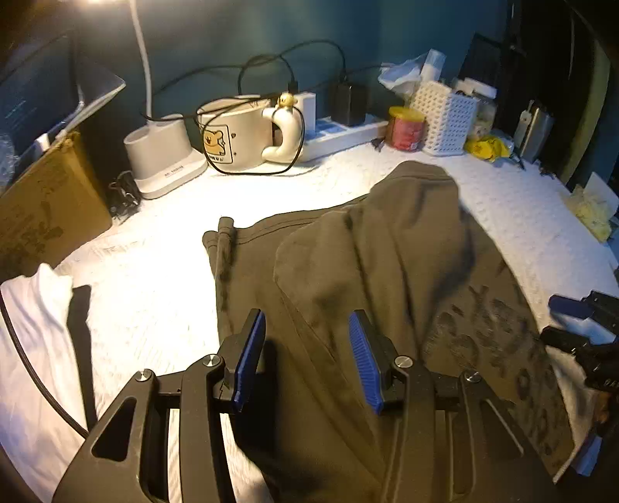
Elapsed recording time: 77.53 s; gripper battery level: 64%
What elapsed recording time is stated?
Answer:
77.53 s
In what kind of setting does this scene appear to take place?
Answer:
An indoor tabletop with household items
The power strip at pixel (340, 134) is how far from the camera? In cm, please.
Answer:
30.1 centimetres
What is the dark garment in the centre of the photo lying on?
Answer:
The dark garment is lying on a white textured covering.
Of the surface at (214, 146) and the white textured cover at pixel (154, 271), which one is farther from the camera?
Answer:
the surface at (214, 146)
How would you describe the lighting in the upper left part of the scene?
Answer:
Warm and bright, from a lamp
